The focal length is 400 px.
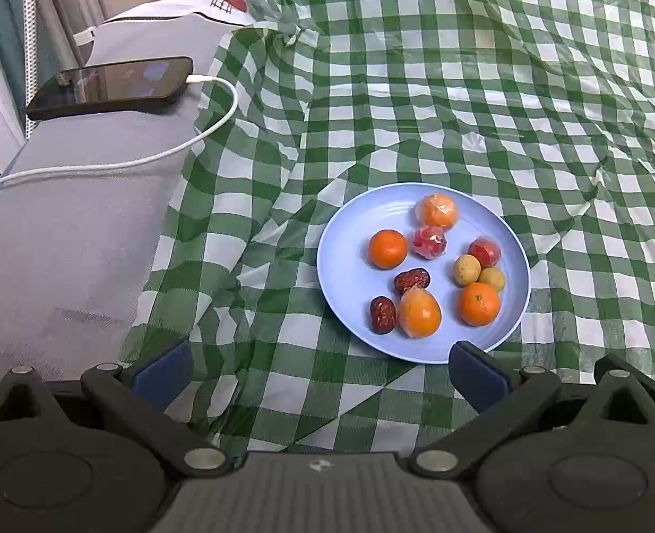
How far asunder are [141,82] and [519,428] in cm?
36.1

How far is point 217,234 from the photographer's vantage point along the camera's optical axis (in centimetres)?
28.2

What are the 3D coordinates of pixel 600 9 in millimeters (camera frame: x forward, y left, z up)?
(465, -497, 452)

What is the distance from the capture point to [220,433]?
0.280 m

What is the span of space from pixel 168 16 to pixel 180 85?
193mm

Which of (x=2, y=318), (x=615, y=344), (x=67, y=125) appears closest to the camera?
(x=2, y=318)

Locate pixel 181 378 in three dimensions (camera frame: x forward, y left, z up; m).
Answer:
(0.126, 0.050, -0.039)

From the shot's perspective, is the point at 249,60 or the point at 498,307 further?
the point at 249,60

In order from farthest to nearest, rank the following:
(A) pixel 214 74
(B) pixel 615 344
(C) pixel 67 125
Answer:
(A) pixel 214 74 > (B) pixel 615 344 > (C) pixel 67 125

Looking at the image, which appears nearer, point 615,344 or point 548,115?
point 615,344

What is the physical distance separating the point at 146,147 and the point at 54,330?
0.156m

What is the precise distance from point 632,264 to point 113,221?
512mm

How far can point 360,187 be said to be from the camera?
43.1 centimetres

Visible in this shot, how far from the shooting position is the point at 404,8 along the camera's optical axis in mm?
534

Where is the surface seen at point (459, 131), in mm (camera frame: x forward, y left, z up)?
(491, -179, 181)

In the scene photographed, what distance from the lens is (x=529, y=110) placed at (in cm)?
51.5

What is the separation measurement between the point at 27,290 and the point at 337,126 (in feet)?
1.382

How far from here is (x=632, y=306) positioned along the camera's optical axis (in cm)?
32.5

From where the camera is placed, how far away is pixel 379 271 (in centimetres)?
36.8

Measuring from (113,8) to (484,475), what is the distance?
44.89 inches

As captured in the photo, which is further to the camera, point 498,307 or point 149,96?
point 498,307

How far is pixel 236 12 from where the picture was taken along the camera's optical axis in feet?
1.495

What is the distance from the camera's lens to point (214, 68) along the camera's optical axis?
36.7 cm
